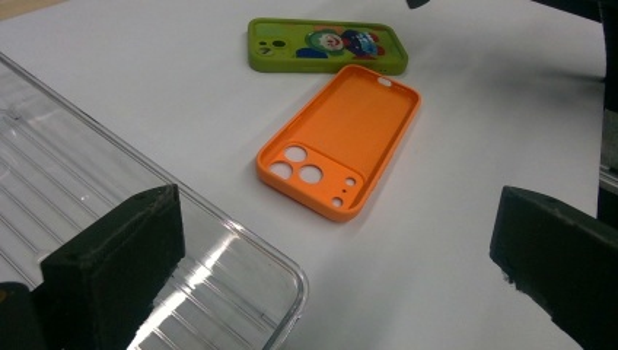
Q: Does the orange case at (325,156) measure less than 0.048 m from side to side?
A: no
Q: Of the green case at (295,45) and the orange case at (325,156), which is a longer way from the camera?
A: the green case
